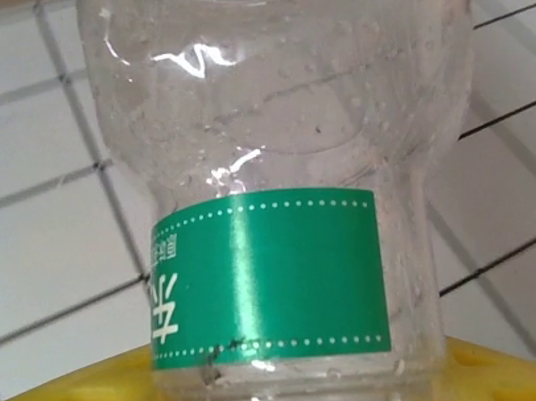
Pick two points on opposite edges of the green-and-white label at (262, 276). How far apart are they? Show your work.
Actual size ≈ 3.2 cm
Edge pixels: (152, 285), (380, 267)
Apparent size = √((380 - 152)² + (285 - 267)²) = 229 px
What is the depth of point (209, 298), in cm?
6.6
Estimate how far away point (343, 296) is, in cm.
6.5
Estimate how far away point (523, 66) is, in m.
0.472
